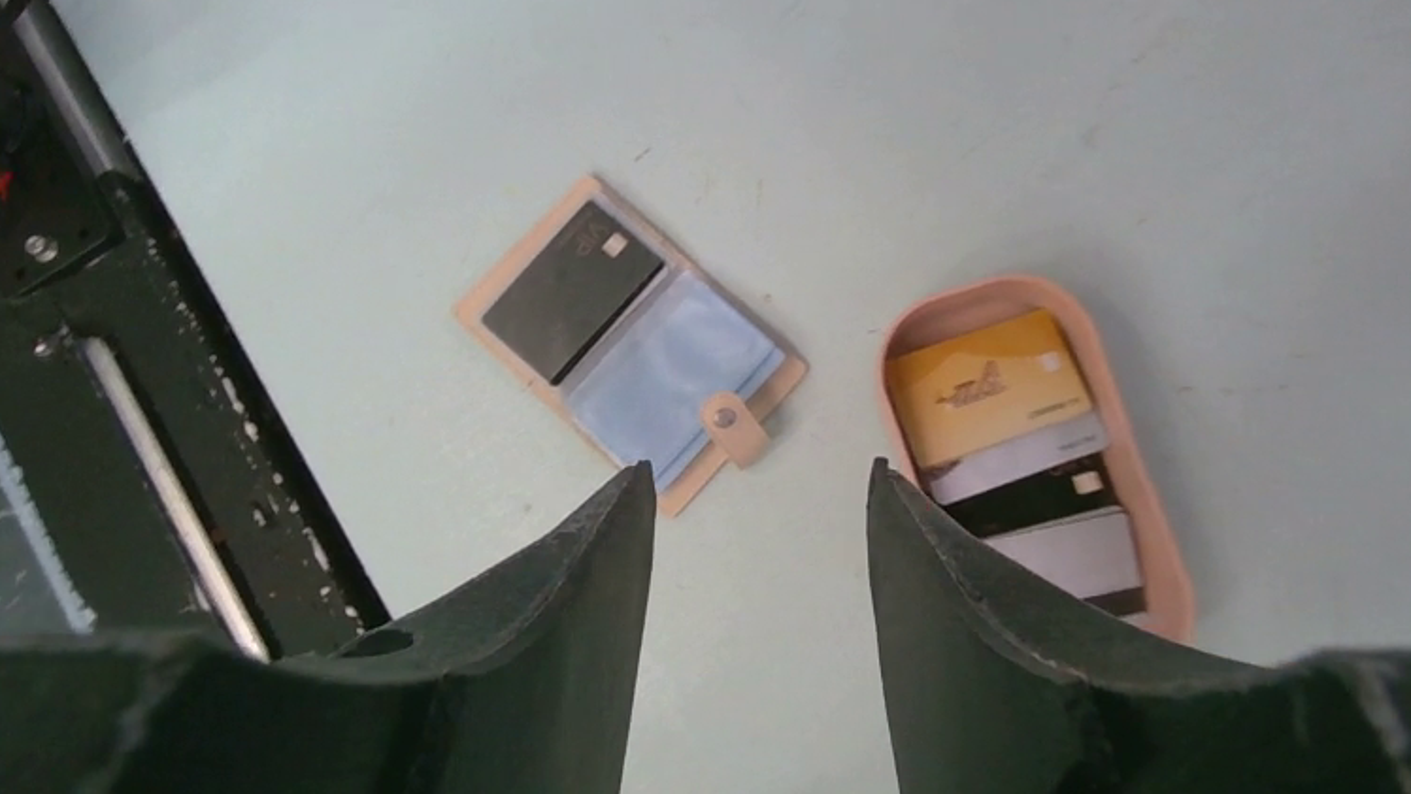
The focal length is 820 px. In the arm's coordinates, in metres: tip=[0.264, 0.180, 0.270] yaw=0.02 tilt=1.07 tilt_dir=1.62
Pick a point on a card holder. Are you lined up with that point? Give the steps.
Card holder: at (629, 346)
Spot straight below the gripper: (791, 516)
Error right in the image ≈ -0.081 m
Error up in the image ≈ 0.086 m
Image right, in the arm's axes = (cos(yaw), sin(yaw)) = (cos(0.02), sin(0.02)) = (1.000, 0.020)
Image up, in the arm's axes = (-sin(yaw), cos(yaw)) = (-0.020, 1.000)
Move = error right * image right + error up * image up = -0.081 * (1.000, 0.020) + 0.086 * (-0.020, 1.000) = (-0.083, 0.084) m
Target = tip + move = (0.264, 0.180) + (-0.083, 0.084) = (0.181, 0.264) m
Length of the move = sqrt((-0.083)^2 + 0.084^2) = 0.118 m
Lined up (within 0.02 m)? 0.118 >= 0.02, so no
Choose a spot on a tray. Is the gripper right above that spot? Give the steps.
Tray: at (1168, 561)
Spot straight below the gripper: (791, 516)
Error right in the image ≈ 0.167 m
Error up in the image ≈ -0.020 m
Image right, in the arm's axes = (cos(yaw), sin(yaw)) = (cos(0.02), sin(0.02)) = (1.000, 0.020)
Image up, in the arm's axes = (-sin(yaw), cos(yaw)) = (-0.020, 1.000)
Move = error right * image right + error up * image up = 0.167 * (1.000, 0.020) + (-0.020) * (-0.020, 1.000) = (0.167, -0.017) m
Target = tip + move = (0.264, 0.180) + (0.167, -0.017) = (0.431, 0.163) m
Length of the move = sqrt(0.167^2 + (-0.017)^2) = 0.168 m
Lined up (within 0.02 m)? 0.168 >= 0.02, so no
